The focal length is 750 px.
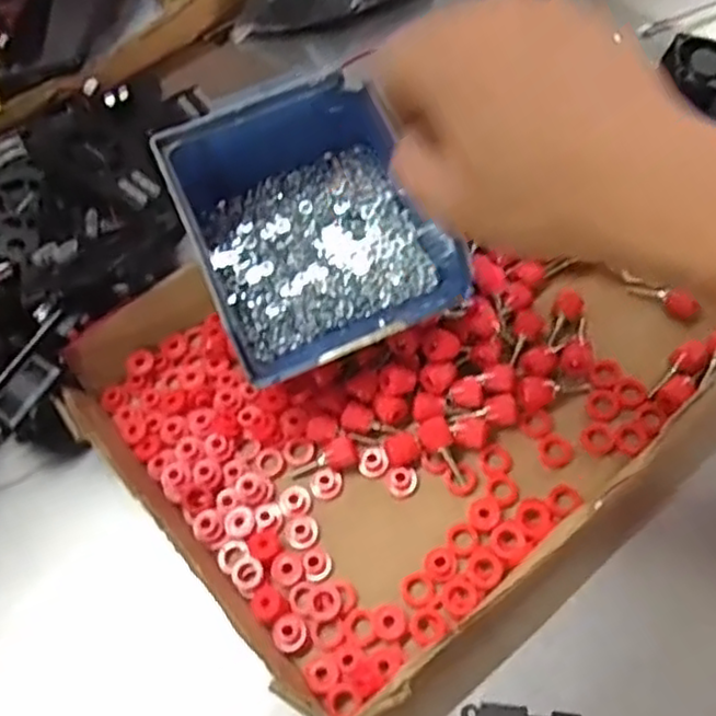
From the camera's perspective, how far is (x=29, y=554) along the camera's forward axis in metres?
0.380

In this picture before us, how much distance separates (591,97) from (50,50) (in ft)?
1.599

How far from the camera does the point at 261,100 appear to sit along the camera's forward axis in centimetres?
38.1

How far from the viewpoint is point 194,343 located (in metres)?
0.421

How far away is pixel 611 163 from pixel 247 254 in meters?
0.221

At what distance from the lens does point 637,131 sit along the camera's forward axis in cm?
24.6

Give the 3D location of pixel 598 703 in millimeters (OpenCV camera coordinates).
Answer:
(109, 157, 338)

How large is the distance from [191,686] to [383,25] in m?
0.476

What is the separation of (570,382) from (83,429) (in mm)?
251

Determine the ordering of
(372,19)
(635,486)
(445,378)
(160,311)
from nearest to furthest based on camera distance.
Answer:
(635,486) < (445,378) < (160,311) < (372,19)

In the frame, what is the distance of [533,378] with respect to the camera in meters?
0.374

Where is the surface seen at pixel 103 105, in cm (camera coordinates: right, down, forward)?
(-17.2, -17.1, 50.4)

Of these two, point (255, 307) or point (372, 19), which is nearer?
point (255, 307)

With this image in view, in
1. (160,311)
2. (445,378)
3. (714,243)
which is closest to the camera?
(714,243)

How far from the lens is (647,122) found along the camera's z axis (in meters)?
0.246

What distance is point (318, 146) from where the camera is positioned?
17.06 inches

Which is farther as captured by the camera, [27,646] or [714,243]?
[27,646]

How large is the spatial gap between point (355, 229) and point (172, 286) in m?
0.108

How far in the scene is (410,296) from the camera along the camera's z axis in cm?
39.4

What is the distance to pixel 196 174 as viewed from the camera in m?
0.419

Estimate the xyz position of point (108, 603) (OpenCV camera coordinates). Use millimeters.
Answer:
(-123, 122, 369)

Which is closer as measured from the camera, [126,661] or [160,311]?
[126,661]

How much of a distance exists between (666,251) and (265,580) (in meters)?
0.227
